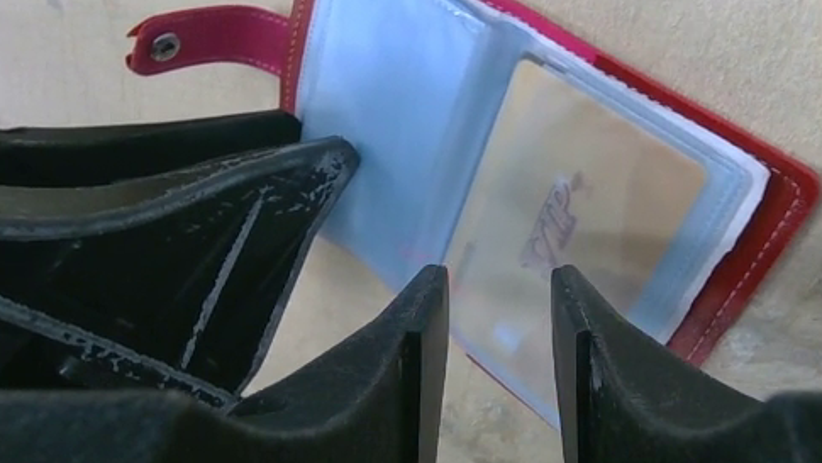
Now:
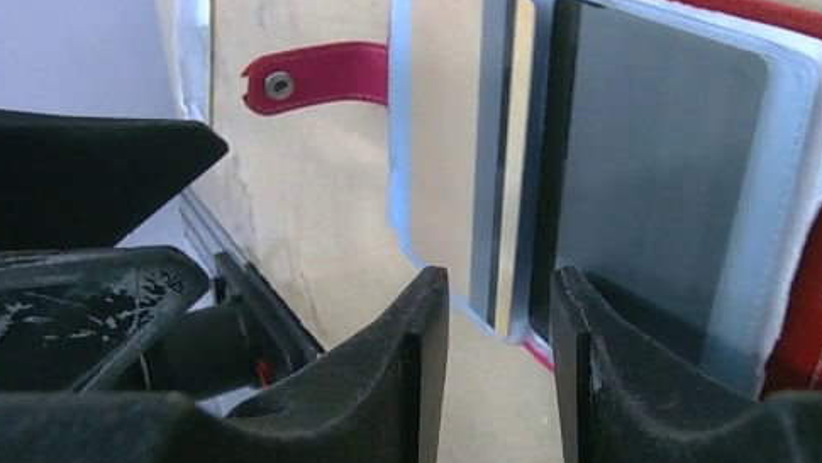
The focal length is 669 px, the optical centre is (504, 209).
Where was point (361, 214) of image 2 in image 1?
hidden
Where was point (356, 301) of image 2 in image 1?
hidden
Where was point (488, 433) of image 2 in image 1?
hidden
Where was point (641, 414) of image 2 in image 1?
on the gripper
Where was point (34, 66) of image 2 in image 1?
out of view
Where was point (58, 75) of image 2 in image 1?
out of view
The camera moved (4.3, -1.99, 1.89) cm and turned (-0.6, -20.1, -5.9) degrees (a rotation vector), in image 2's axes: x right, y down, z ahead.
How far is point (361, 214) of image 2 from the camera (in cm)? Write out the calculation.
Same point in image 1: hidden, so can't triangulate
Depth ≈ 27.8 cm
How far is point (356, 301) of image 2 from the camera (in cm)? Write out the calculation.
Same point in image 1: hidden, so can't triangulate
Depth ≈ 30.8 cm
